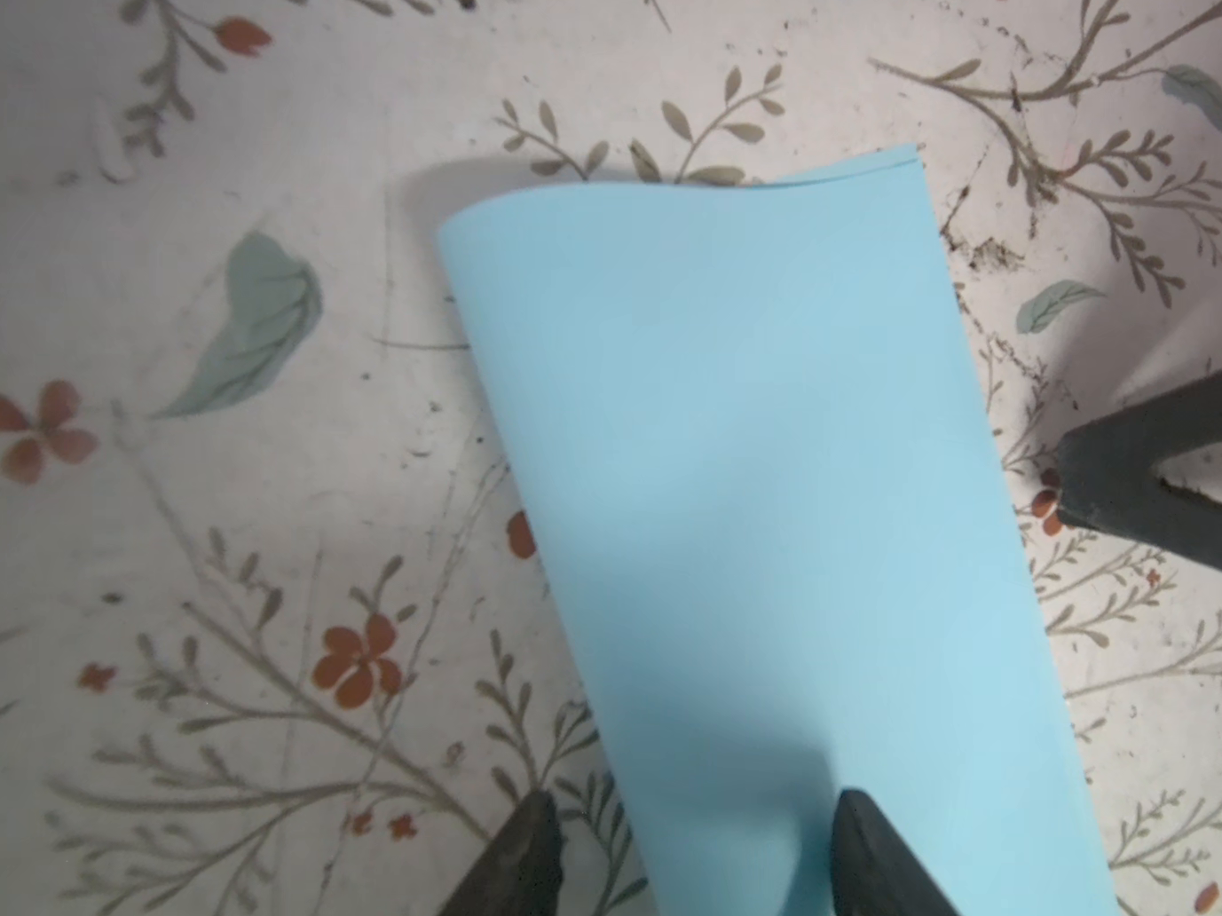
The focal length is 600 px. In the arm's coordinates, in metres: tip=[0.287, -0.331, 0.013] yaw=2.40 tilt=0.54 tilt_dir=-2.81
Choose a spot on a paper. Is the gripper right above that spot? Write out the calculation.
Paper: pixel (724, 353)
Where the gripper would land: (679, 806)
Offset right in the image ≈ 0.008 m
Offset up in the image ≈ 0.073 m
Image right, in the arm's axes = (cos(yaw), sin(yaw)) = (cos(2.40), sin(2.40)) = (-0.737, 0.675)
Image up, in the arm's axes = (-sin(yaw), cos(yaw)) = (-0.675, -0.737)
Move = offset right × image right + offset up × image up = 0.008 × (-0.737, 0.675) + 0.073 × (-0.675, -0.737) = (-0.055, -0.048) m
New position = tip + move = (0.287, -0.331) + (-0.055, -0.048) = (0.232, -0.379) m
Length of the move = √((-0.055)² + (-0.048)²) = 0.073 m
Lined up (within 0.02 m)? 0.073 ≥ 0.02, so no
